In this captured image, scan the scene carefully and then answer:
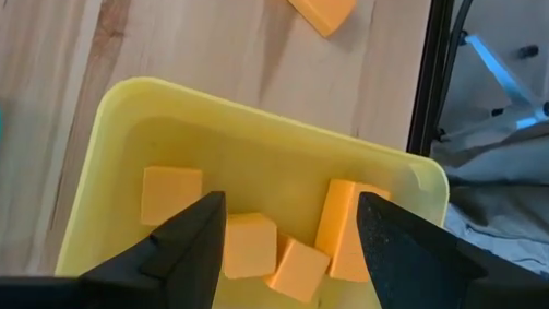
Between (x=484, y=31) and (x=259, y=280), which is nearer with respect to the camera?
(x=259, y=280)

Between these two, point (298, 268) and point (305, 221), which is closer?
point (298, 268)

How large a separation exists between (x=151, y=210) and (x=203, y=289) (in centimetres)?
11.6

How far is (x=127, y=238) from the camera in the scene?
0.21m

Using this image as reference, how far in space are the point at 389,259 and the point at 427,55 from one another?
0.24 meters

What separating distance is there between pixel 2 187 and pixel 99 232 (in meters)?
0.06

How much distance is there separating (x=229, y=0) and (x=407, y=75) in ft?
0.48

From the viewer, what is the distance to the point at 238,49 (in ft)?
0.75

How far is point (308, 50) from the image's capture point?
247 mm

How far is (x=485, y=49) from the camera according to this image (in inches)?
50.93

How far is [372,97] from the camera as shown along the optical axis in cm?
26.6

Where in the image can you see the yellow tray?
(121,135)

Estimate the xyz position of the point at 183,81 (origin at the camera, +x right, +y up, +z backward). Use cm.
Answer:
(-5.6, 4.6, -21.8)

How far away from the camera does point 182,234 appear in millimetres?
75

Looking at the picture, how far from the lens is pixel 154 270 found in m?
0.06

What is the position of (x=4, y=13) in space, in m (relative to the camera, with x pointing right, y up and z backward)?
(-0.146, 0.076, -0.184)

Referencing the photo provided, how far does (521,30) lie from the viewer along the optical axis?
1.55 meters

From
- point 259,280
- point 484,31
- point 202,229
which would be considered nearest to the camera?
point 202,229
